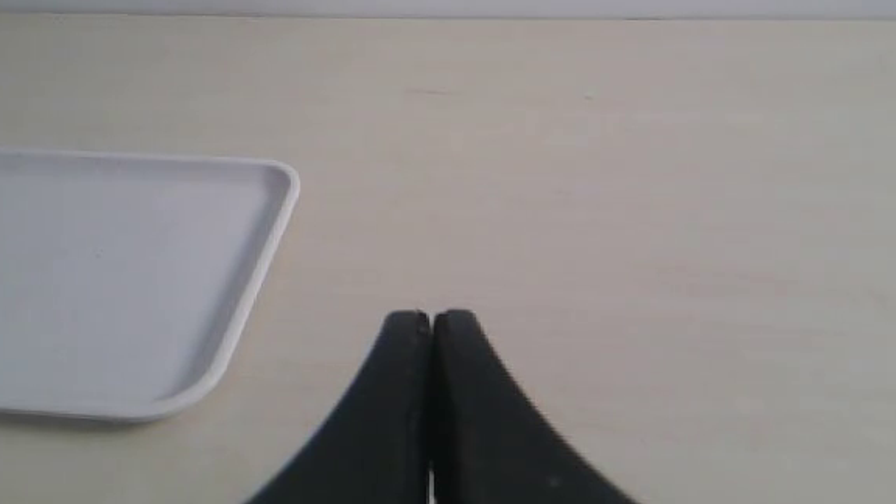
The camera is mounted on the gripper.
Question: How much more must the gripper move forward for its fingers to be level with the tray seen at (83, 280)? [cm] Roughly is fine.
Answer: 25 cm

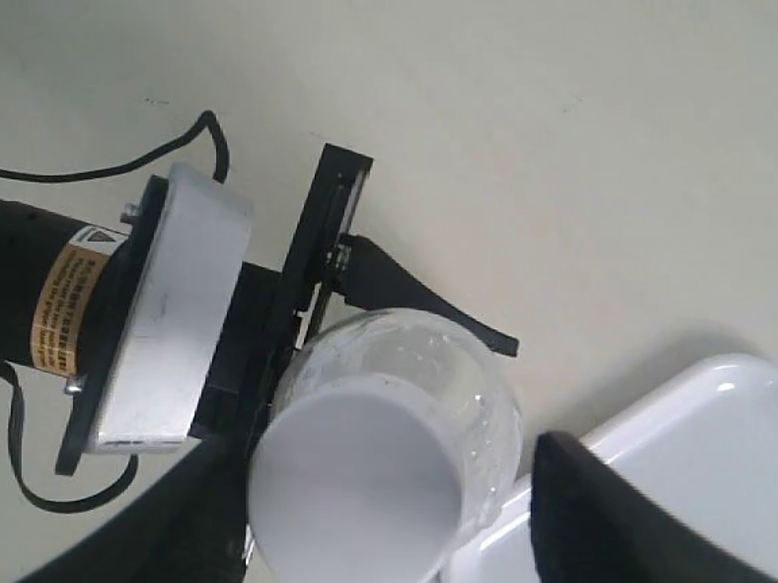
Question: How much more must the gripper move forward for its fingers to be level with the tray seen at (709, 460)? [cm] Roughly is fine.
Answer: 17 cm

